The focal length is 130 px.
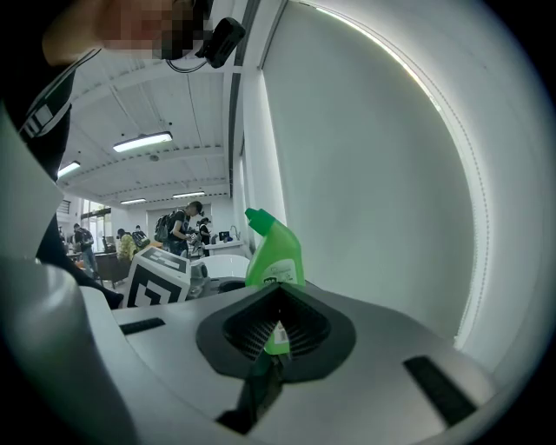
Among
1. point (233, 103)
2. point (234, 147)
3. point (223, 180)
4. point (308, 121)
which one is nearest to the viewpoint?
point (308, 121)

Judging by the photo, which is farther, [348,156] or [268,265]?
[348,156]

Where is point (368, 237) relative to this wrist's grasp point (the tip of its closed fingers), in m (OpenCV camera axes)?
(0.235, -0.010, 0.190)

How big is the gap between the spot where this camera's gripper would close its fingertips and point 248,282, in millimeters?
75

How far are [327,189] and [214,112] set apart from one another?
2.363 m

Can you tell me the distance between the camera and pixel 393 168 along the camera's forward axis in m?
0.212

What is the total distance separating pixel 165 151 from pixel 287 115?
3.094 meters

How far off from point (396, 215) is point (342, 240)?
0.607 feet

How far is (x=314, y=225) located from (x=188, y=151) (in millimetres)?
3149

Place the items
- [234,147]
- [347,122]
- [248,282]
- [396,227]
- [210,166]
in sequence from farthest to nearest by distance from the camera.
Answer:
[210,166], [234,147], [347,122], [396,227], [248,282]

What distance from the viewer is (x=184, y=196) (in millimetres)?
3676

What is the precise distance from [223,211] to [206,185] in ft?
3.249

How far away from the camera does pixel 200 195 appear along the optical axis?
379.7 cm

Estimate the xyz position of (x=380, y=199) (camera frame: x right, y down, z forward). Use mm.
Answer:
(232, -49, 255)

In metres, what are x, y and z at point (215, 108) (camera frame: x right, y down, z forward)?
(-1.000, -1.749, 1.548)

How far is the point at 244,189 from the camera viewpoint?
2372 mm

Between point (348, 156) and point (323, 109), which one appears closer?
point (348, 156)

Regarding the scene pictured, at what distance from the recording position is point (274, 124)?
0.784 m

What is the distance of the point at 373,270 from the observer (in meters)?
0.287

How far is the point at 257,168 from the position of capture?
2.527ft

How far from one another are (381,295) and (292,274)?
0.283 metres

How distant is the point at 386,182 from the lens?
0.236m

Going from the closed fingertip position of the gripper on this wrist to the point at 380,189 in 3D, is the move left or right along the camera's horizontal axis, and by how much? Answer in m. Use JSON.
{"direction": "right", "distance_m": 0.237}

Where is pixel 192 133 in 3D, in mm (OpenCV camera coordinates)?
(-1626, -1634, 1925)

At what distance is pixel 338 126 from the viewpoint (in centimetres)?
32.7

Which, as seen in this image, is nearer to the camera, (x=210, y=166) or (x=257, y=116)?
(x=257, y=116)

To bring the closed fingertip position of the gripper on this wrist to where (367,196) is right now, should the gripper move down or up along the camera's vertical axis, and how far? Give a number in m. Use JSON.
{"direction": "up", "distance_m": 0.112}
